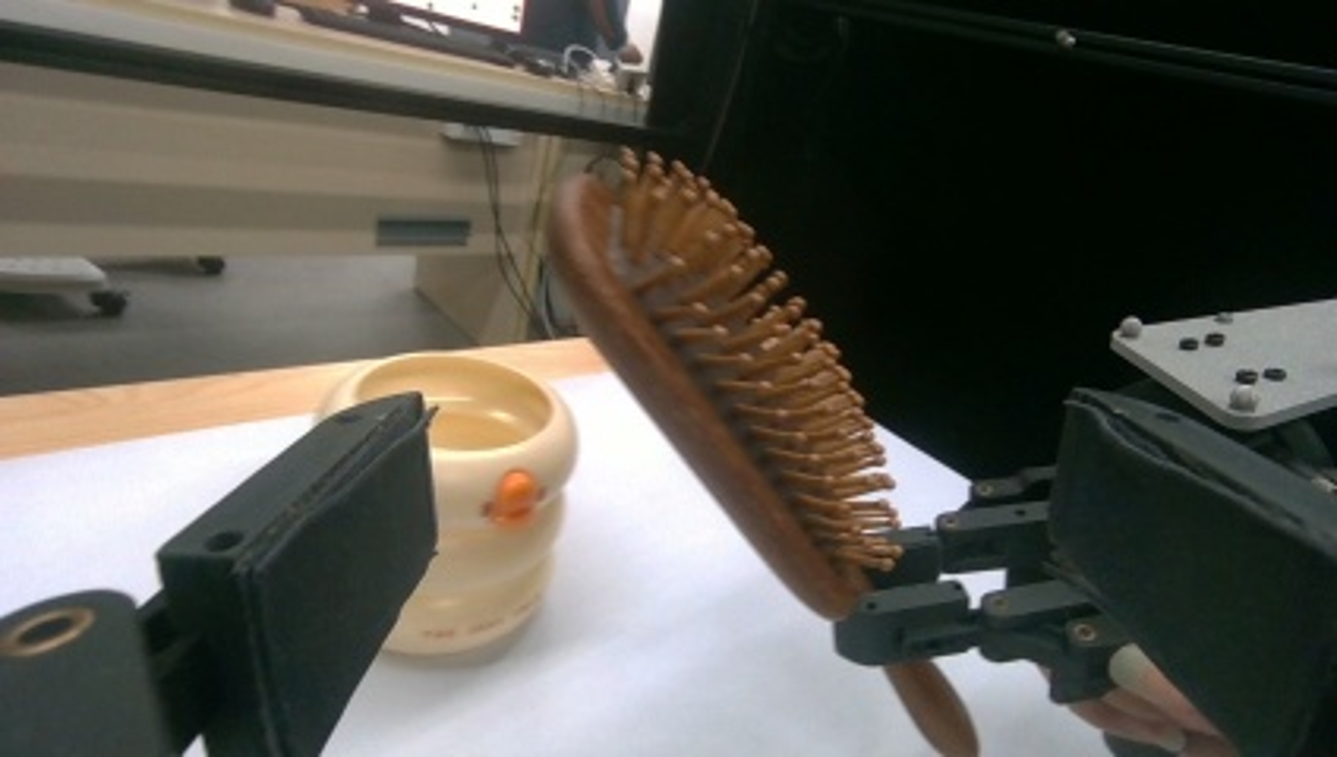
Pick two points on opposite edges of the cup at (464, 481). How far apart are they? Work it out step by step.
True size ≈ 12.5 cm
Opposite edges: (428, 356), (508, 635)
Size in the image = √((508 - 428)² + (635 - 356)²) = 290 px
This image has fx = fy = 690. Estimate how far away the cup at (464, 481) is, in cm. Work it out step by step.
Distance from the camera = focal length × true size / size in the image = 690 × 12.5 / 290 = 29.7 cm
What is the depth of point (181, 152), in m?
1.17
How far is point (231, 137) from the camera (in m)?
1.20
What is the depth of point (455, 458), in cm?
24.3
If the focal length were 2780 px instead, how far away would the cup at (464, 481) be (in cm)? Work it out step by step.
Distance from the camera = focal length × true size / size in the image = 2780 × 12.5 / 290 = 119.8 cm
